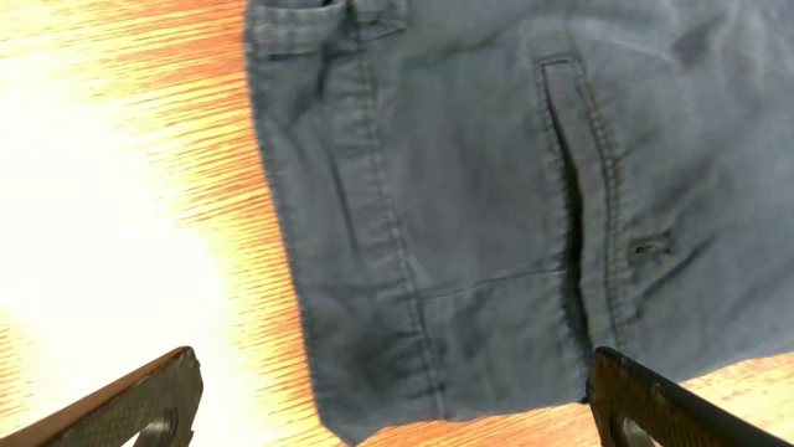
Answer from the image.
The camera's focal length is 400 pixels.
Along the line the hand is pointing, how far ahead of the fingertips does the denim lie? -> It's 4.1 in.
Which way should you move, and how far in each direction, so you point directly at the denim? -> It needs 2.3 in right and 0.9 in up.
